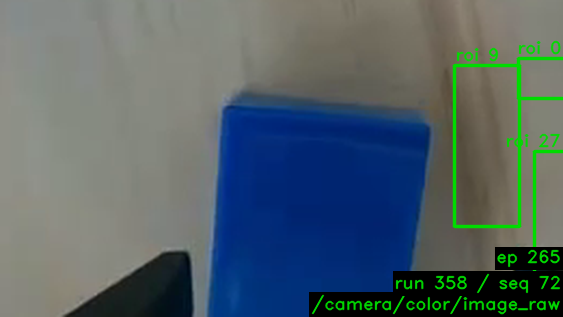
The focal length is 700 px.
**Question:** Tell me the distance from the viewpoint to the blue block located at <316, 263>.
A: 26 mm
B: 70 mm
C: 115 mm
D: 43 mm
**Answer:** C: 115 mm

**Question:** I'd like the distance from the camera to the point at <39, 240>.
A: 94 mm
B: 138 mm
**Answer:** B: 138 mm

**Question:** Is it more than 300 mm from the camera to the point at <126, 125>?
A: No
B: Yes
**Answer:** A: No

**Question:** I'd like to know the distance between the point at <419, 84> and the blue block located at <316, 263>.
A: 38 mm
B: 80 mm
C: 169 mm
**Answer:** A: 38 mm

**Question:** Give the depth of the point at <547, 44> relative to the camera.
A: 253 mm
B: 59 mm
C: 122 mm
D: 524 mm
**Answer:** C: 122 mm

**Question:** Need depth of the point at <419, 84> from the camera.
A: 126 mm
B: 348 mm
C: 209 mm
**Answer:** A: 126 mm

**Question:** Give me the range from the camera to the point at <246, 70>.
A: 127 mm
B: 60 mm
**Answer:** A: 127 mm

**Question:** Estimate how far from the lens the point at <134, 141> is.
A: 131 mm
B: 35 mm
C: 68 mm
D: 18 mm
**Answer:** A: 131 mm

